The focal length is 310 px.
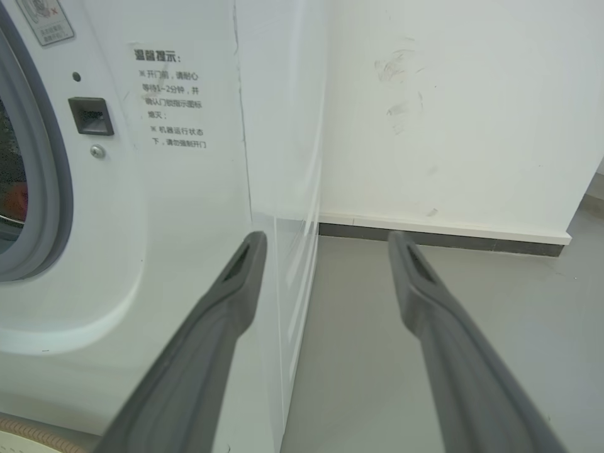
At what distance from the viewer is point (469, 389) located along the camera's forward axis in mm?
61

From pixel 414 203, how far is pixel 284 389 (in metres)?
0.613

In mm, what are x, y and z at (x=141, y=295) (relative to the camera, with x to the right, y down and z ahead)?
(-124, 53, 249)

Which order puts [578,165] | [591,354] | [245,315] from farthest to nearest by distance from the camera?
[578,165] → [591,354] → [245,315]

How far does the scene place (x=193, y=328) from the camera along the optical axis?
0.249 feet

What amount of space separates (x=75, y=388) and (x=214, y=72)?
1.337ft

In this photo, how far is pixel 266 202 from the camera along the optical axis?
0.228m

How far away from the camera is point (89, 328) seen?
31.5 cm

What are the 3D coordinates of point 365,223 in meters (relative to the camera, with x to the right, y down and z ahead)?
(0.187, -0.009, 0.905)

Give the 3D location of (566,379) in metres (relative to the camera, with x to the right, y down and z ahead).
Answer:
(0.499, 0.291, 0.539)

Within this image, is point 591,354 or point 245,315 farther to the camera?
point 591,354

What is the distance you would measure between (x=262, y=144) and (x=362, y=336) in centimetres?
54.8

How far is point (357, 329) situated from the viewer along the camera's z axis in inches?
25.89

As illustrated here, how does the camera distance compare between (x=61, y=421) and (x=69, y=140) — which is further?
(x=61, y=421)

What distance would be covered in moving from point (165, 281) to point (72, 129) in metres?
0.117

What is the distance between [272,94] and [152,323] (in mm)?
209

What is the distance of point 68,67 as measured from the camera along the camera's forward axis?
0.590ft

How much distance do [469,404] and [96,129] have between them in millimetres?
234

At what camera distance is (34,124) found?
202 mm

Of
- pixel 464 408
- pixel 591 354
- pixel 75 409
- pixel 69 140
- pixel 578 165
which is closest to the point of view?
pixel 464 408

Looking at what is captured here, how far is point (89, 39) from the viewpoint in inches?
6.65

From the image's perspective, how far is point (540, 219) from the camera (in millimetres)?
803

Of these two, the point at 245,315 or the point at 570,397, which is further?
the point at 570,397
